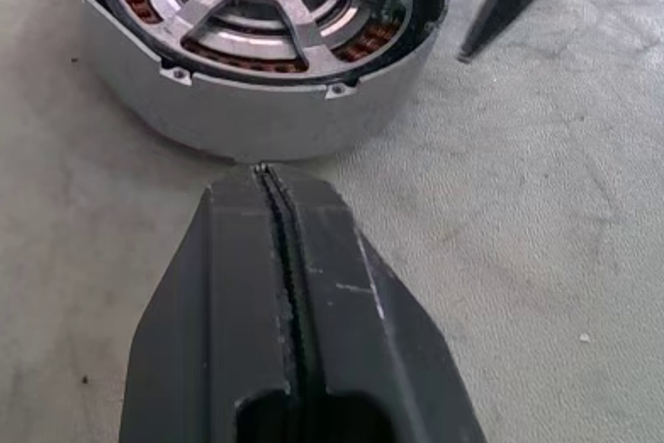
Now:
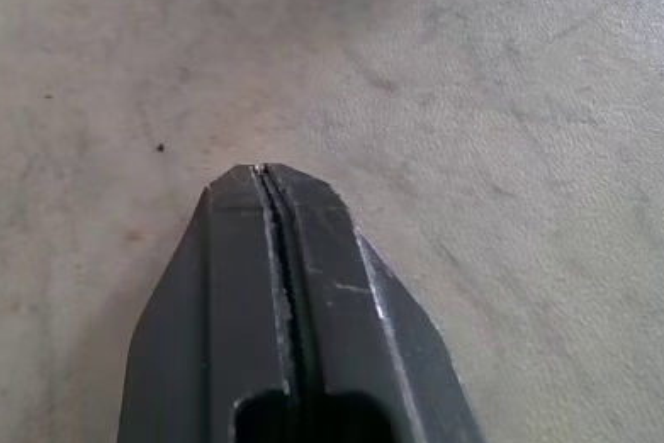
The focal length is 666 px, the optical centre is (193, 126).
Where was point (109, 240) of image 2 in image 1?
out of view
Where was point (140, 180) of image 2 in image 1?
[63, 414]
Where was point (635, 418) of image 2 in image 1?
out of view
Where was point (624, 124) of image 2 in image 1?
[489, 339]
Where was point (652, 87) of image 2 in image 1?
[519, 296]
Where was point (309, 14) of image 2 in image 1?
hidden
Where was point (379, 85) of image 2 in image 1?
hidden
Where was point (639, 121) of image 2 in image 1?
[503, 334]
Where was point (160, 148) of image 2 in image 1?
[83, 378]
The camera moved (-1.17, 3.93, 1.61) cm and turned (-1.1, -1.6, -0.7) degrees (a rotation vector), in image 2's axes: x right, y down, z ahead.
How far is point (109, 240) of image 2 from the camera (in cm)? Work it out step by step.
Same point in image 1: out of view, so can't triangulate
Estimated depth ≈ 9.2 cm
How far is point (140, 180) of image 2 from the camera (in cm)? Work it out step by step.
Same point in image 1: (63, 414)
Lens distortion: small
With the camera's turn undone = (63, 414) rotated by (1.1, 1.6, 0.7) degrees = (80, 396)
Parallax in y = 396 − 180 = 216 px
Pixels from centre = 396 − 126 = 270 px
Depth = (focal length × move down − pixels from centre × move ahead) / parallax = (666 × 3.93 − 270 × 1.61) / 216 = (2617.38 − 434.7) / 216 = 2182.68 / 216 = 10.1 cm
